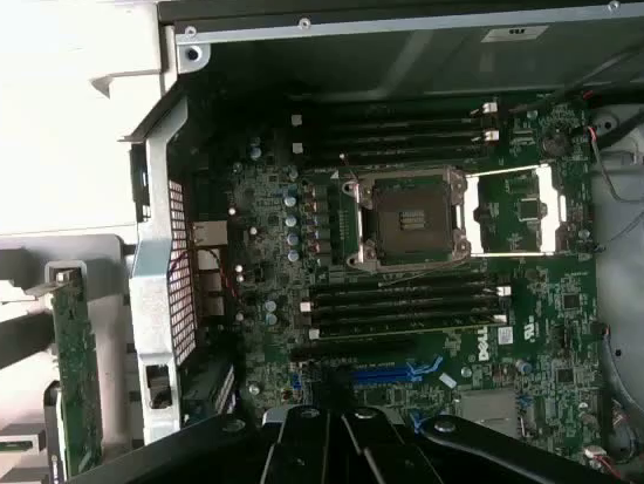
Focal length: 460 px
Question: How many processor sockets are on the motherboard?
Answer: There is one processor socket.

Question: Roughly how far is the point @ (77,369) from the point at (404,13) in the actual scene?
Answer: 11.6 inches

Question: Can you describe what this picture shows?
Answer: A black gripper is over the green motherboard inside an open Dell computer case, with another green circuit board lying off to the left.

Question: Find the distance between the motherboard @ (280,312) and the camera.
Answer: 13.8 inches

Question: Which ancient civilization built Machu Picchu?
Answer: The Inca

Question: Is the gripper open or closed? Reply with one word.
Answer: Closed

